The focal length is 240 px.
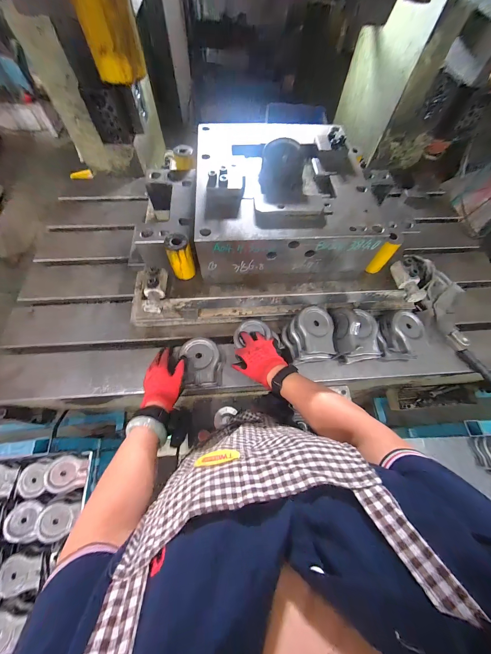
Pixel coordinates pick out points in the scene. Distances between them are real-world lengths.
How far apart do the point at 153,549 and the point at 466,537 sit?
0.221 m

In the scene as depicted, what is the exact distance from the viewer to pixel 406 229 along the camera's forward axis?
57.8cm

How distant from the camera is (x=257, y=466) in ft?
0.756

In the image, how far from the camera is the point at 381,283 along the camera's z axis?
0.601 metres

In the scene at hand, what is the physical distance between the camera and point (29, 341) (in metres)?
0.611

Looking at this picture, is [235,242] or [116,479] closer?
[116,479]

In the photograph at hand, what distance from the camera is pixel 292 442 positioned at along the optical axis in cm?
25.9

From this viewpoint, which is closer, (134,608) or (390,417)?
(134,608)

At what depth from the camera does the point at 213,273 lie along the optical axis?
0.522 metres

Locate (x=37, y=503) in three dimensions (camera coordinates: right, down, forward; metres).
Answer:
(-0.612, 0.519, 0.695)

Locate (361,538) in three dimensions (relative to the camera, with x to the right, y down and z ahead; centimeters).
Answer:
(8.4, 15.3, 17.0)

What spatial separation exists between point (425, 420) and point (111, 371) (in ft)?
5.899

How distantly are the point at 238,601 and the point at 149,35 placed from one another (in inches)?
86.34

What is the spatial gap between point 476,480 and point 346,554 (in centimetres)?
120.4

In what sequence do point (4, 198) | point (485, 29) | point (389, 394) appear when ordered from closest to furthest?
point (485, 29), point (389, 394), point (4, 198)

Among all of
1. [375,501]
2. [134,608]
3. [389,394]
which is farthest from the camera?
[389,394]

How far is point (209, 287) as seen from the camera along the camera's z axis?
0.545 metres

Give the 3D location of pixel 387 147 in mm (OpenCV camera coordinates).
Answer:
(552, -699, 917)

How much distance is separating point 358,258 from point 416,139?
2.430 feet

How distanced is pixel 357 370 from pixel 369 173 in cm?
53.9

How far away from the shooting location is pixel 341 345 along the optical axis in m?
0.584

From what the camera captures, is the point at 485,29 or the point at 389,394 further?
the point at 389,394

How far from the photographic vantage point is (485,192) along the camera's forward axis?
4.169ft
